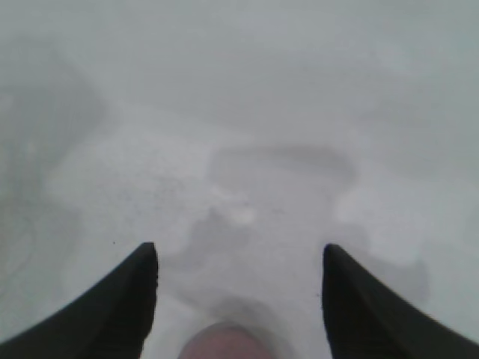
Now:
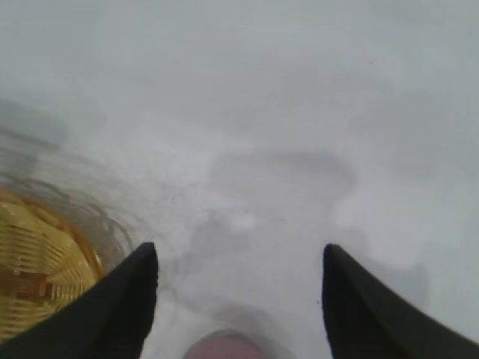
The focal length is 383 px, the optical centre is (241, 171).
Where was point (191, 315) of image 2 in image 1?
[189, 309]
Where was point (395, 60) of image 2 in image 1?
[398, 53]
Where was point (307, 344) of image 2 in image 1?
[305, 338]
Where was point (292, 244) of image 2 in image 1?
[291, 239]
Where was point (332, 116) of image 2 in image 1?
[333, 110]
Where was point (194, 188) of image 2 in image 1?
[193, 182]
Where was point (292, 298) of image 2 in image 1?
[290, 293]
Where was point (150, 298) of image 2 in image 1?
on the gripper
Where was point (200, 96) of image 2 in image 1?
[199, 88]
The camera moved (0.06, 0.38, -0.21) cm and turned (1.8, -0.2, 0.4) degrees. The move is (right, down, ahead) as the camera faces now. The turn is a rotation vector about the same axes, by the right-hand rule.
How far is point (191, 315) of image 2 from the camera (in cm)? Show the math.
In image 1: (189, 309)
Lens distortion: small
With the camera's turn undone = (189, 309) rotated by (-1.8, 0.2, -0.4) degrees = (191, 323)
Disparity in y = 323 − 315 = 8 px, too small to triangulate
Estimated depth ≈ 22.3 cm
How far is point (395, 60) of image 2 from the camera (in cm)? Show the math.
In image 1: (398, 53)
Lens distortion: small
With the camera's turn undone = (398, 53) rotated by (-1.8, 0.2, -0.4) degrees = (397, 65)
Disparity in y = 65 − 60 = 5 px, too small to triangulate
Estimated depth ≈ 22.4 cm
